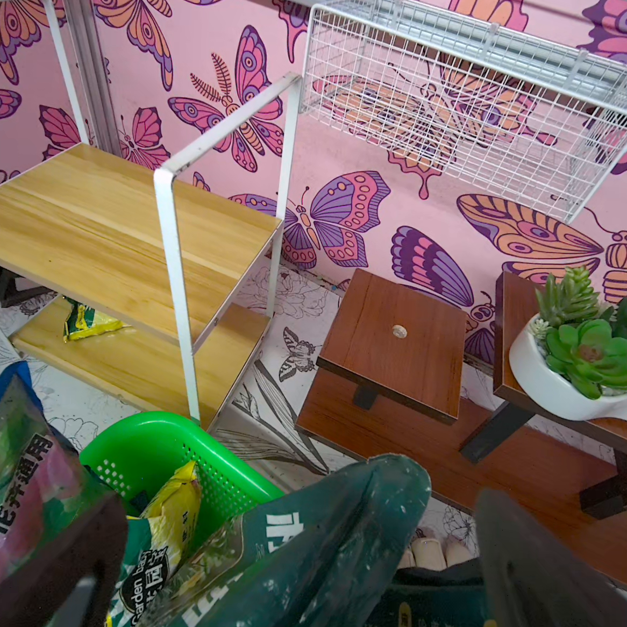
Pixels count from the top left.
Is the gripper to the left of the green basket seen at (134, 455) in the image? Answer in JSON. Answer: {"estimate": false}
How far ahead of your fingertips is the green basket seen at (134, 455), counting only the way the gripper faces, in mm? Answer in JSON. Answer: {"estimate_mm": 212}
